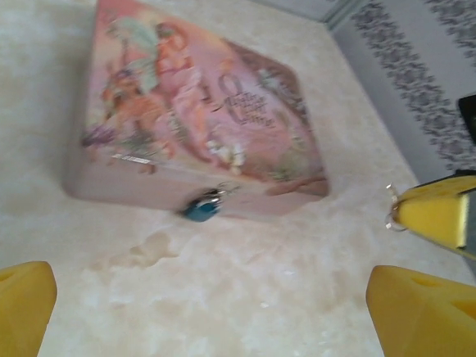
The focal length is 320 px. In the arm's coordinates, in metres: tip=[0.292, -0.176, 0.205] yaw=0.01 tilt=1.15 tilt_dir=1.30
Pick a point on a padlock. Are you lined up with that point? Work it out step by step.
Padlock: at (203, 206)
Going straight down, the gripper lands at: (68, 342)
Offset right in the picture: about 0.080 m
Offset up in the picture: about 0.110 m
Picture right, in the arm's axes = (cos(yaw), sin(yaw)) = (cos(0.01), sin(0.01)) = (1.000, 0.010)
Picture up, in the arm's axes = (-sin(yaw), cos(yaw)) = (-0.010, 1.000)
Move = offset right * picture right + offset up * picture up = 0.080 * (1.000, 0.010) + 0.110 * (-0.010, 1.000) = (0.079, 0.111) m
Goal = tip + move = (0.292, -0.176) + (0.079, 0.111) = (0.371, -0.065) m
Distance to move = sqrt(0.079^2 + 0.111^2) = 0.136 m
Lined up (within 0.02 m)? 0.136 >= 0.02, so no
